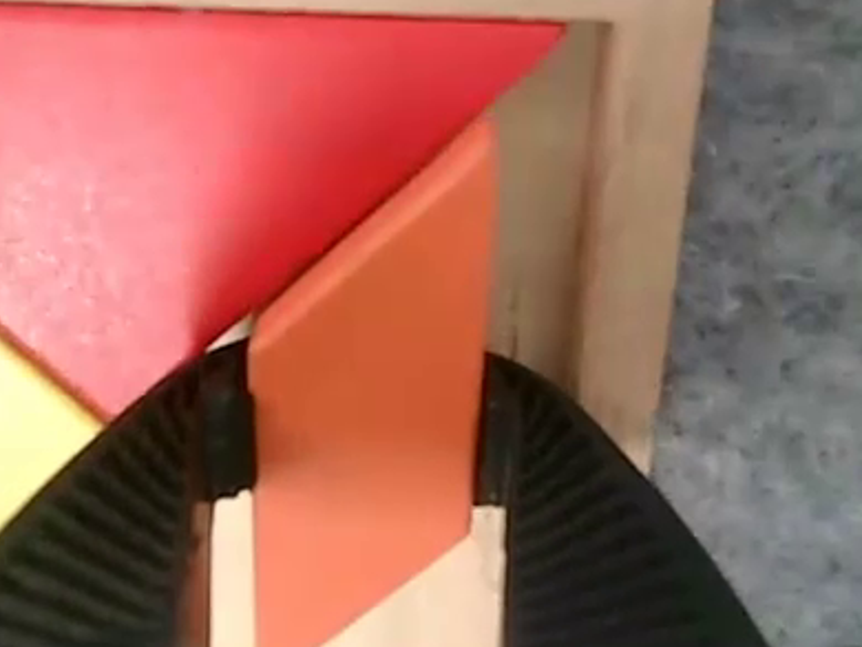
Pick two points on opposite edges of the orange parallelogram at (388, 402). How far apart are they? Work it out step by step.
Real size ≈ 2.6 cm
Opposite edges: (252, 394), (479, 408)
Apparent size = √((479 - 252)² + (408 - 394)²) = 227 px
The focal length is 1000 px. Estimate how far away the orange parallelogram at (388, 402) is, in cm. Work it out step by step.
Distance from the camera = focal length · real size / apparent size = 1000 · 2.6 / 227 = 11.5 cm
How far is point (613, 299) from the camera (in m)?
0.114
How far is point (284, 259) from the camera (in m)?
0.114
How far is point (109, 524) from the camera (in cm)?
9.3
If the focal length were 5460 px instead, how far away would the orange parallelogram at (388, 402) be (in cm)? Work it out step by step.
Distance from the camera = focal length · real size / apparent size = 5460 · 2.6 / 227 = 62.5 cm
